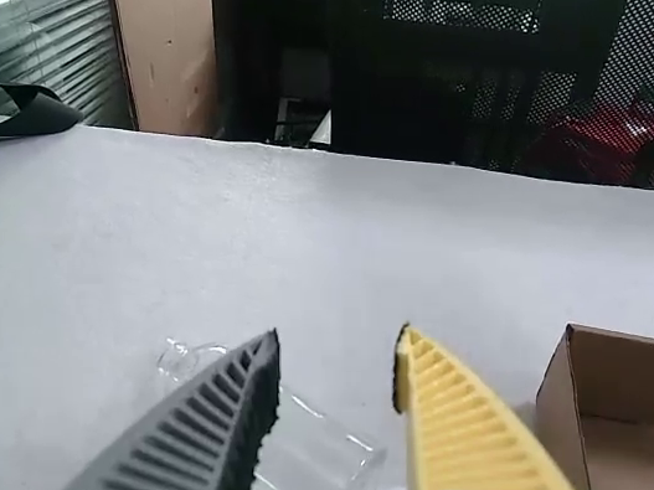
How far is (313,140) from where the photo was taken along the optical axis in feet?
2.355

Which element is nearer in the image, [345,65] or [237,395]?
[237,395]

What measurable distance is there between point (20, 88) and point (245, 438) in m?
0.494

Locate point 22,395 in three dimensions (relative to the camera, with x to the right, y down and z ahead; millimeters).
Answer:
(-142, 70, 263)

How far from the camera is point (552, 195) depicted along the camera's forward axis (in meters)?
0.444

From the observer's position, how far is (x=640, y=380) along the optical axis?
256mm

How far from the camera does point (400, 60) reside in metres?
0.542

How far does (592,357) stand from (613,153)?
15.99 inches

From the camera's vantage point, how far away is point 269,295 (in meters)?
0.327

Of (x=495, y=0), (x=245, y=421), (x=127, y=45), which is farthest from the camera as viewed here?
(x=127, y=45)

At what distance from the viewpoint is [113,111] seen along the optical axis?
3.038ft

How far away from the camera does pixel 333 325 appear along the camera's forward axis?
1.022 feet

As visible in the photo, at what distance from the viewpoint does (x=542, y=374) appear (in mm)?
295

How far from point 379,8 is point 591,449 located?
40.0 centimetres

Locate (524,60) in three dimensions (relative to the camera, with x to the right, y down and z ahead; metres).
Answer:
(0.185, -0.174, 0.524)

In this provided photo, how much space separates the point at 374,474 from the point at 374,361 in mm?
63

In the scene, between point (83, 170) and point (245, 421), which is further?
point (83, 170)
